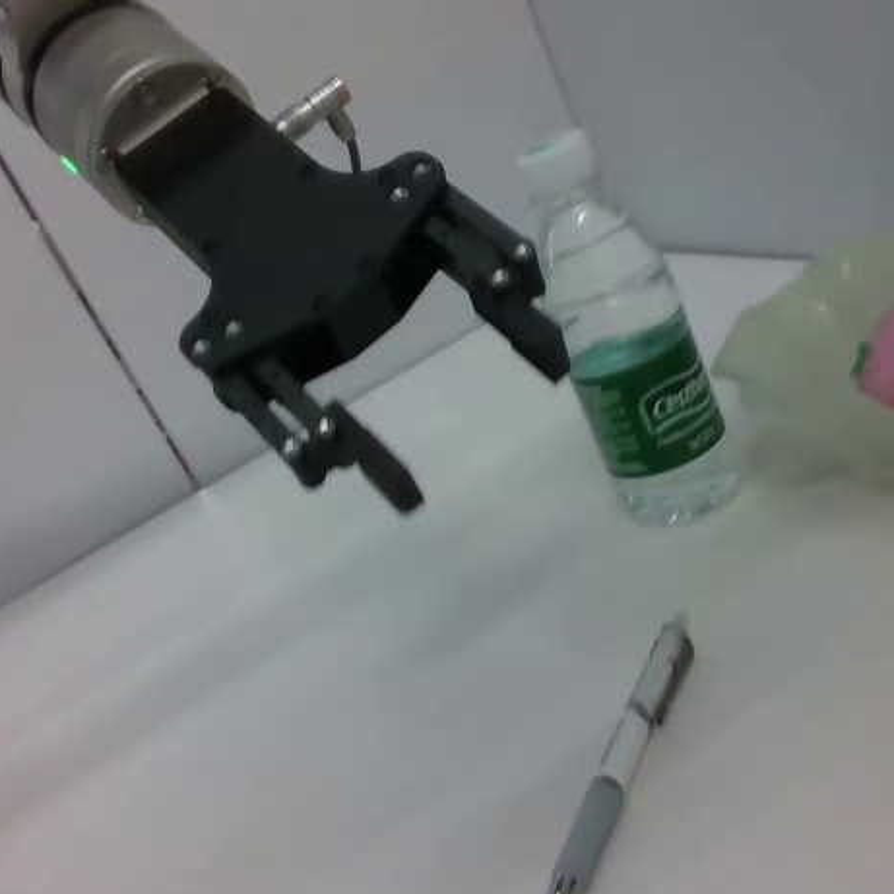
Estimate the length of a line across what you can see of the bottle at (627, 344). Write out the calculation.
Actual size ≈ 18.2 cm
Edges: (551, 141), (692, 518)
Size in the image = √((692 - 551)² + (518 - 141)²) = 403 px
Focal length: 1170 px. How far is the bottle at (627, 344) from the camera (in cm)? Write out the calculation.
Depth = focal length × actual size / size in the image = 1170 × 18.2 / 403 = 52.8 cm
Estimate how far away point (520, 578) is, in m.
0.567
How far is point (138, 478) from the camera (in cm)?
87.2
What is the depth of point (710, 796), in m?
0.387
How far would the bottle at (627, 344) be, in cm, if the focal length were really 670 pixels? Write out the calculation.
Depth = focal length × actual size / size in the image = 670 × 18.2 / 403 = 30.3 cm
